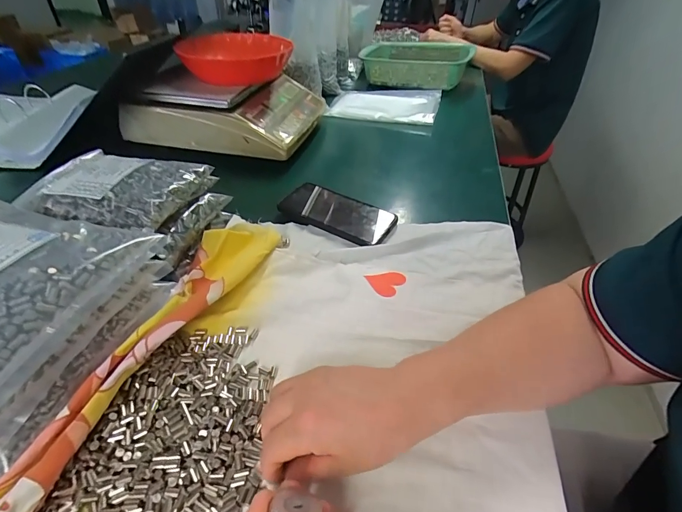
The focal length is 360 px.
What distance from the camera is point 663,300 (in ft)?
0.80

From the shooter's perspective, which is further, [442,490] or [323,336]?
[323,336]

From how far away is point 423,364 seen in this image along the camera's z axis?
27.0cm

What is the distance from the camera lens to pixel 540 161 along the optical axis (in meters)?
1.36

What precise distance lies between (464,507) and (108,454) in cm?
26.2

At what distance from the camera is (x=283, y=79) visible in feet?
2.47

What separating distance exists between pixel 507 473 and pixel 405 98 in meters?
0.81

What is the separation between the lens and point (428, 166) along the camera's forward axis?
0.67 metres

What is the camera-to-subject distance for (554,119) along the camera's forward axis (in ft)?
4.07

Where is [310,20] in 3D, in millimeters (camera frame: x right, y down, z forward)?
(-68, -532, 816)

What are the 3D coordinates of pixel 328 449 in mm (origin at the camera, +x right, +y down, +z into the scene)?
(-8, 123, 230)

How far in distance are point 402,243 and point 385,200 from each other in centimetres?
11.2

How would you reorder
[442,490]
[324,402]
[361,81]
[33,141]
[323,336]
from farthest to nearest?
[361,81], [33,141], [323,336], [442,490], [324,402]

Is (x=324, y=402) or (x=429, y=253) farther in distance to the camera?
(x=429, y=253)

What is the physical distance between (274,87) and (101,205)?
467 mm

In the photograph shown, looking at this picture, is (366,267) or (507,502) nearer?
(507,502)

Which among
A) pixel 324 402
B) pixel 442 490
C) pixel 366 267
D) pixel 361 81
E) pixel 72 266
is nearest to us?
pixel 324 402

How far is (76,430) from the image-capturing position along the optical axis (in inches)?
10.08

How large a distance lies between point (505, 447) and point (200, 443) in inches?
9.39

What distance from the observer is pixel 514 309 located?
1.057 ft

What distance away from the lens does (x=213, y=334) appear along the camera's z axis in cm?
36.4

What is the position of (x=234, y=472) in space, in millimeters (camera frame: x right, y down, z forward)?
(-79, 160, 268)

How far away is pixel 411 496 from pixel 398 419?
0.234 ft
